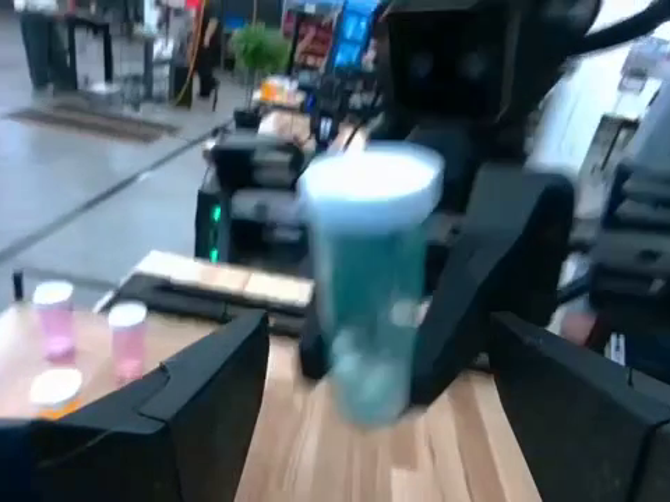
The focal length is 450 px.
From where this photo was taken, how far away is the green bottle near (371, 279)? 9.5cm.
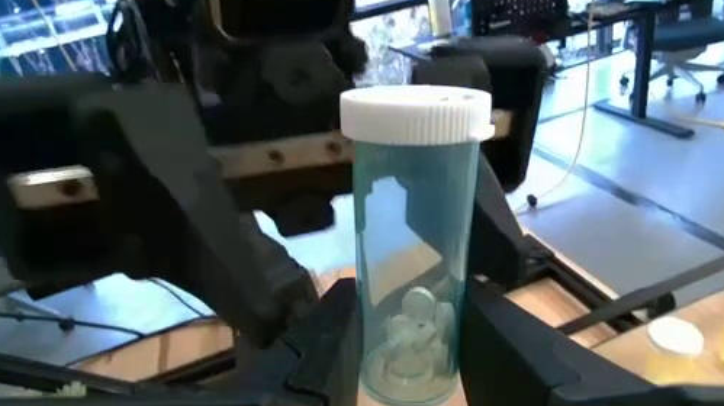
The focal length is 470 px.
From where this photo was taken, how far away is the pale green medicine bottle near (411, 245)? 8.6cm.
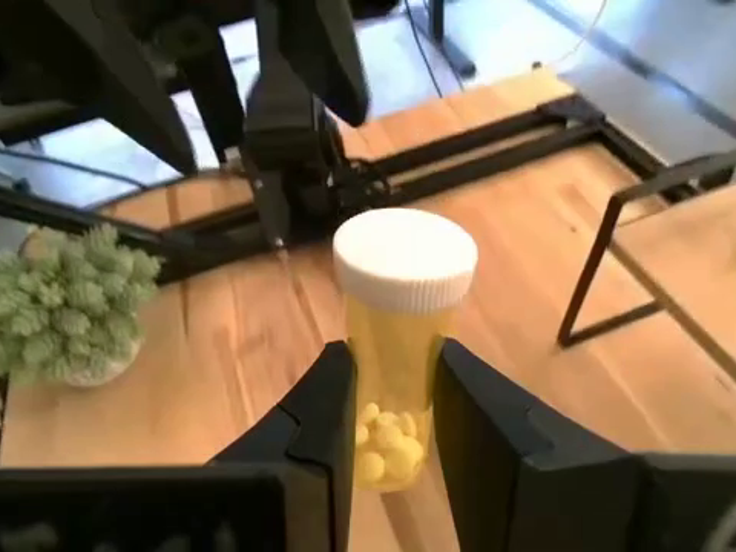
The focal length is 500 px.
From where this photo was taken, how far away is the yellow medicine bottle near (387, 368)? 10.0cm.
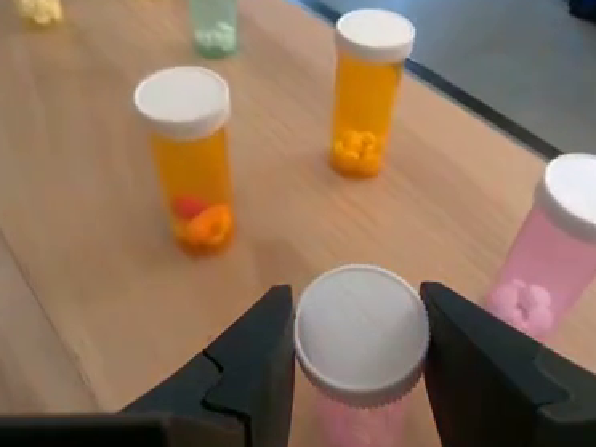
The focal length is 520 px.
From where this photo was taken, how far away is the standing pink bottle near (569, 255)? 13.8cm.
